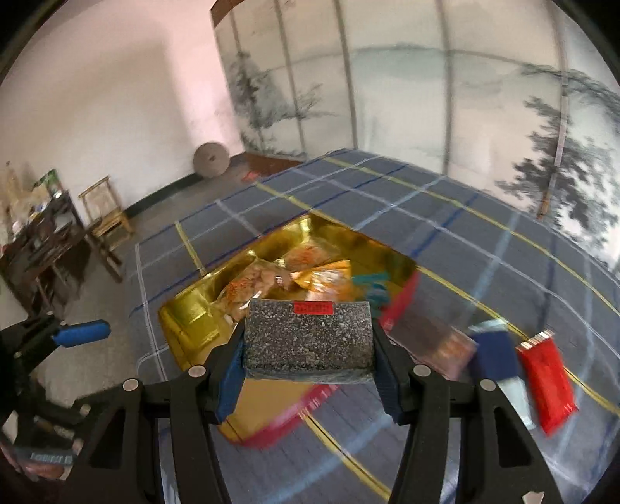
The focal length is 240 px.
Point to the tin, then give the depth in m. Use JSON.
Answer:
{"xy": [186, 322], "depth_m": 0.258}

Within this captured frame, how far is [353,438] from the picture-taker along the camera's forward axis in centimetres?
15.5

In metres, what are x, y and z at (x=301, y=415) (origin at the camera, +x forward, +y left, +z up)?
(0.159, 0.006, -0.119)

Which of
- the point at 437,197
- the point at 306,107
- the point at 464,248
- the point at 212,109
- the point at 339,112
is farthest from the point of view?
the point at 212,109

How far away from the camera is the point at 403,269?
0.797ft

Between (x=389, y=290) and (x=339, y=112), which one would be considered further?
(x=339, y=112)

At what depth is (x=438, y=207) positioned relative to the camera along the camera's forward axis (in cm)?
39.1

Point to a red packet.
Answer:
[545,383]

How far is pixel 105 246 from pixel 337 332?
2122 millimetres

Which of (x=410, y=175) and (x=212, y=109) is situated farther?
(x=212, y=109)

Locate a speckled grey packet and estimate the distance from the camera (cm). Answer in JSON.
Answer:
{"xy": [308, 333], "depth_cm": 10.1}

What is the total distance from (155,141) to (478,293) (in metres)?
3.115

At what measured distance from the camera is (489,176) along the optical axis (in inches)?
28.16

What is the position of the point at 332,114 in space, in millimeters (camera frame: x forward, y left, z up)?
(1158, -133, 836)

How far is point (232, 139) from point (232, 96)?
1.037 m

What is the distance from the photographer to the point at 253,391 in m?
0.198

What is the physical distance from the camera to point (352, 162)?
0.604 meters

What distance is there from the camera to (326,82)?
1.034 meters

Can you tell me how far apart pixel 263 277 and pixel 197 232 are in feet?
0.800

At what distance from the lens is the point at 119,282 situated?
4.624 ft
